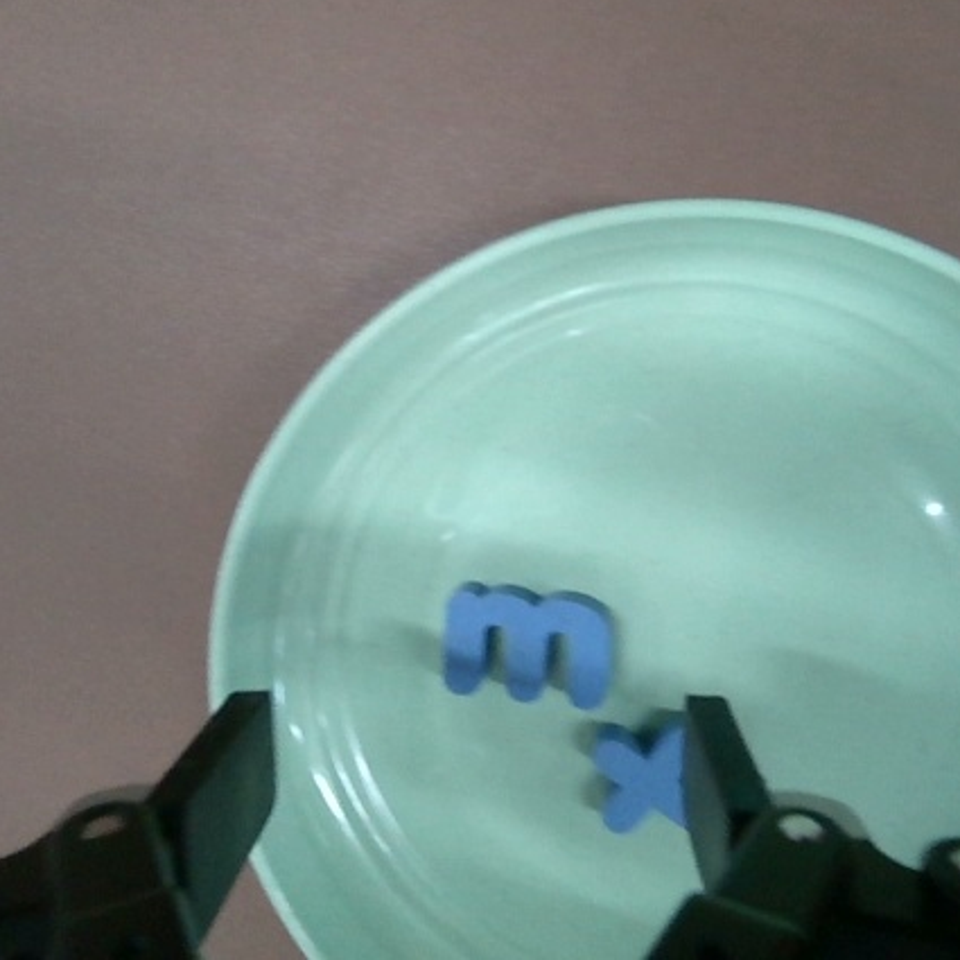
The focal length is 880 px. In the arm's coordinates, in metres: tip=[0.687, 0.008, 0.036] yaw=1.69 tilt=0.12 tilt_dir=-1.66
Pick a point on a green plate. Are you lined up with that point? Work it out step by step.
Green plate: at (864, 507)
Going straight down, the gripper lands at: (502, 697)
Gap right in the picture ≈ 0.079 m
Gap up in the picture ≈ 0.042 m
Picture right, in the arm's axes = (cos(yaw), sin(yaw)) = (cos(1.69), sin(1.69)) = (-0.119, 0.993)
Picture up, in the arm's axes = (-sin(yaw), cos(yaw)) = (-0.993, -0.119)
Move = gap right · picture right + gap up · picture up = 0.079 · (-0.119, 0.993) + 0.042 · (-0.993, -0.119) = (-0.051, 0.073) m
Target = tip + move = (0.687, 0.008) + (-0.051, 0.073) = (0.636, 0.081) m
Length of the move = √((-0.051)² + 0.073²) = 0.089 m
Lined up (within 0.02 m)? 0.089 ≥ 0.02, so no
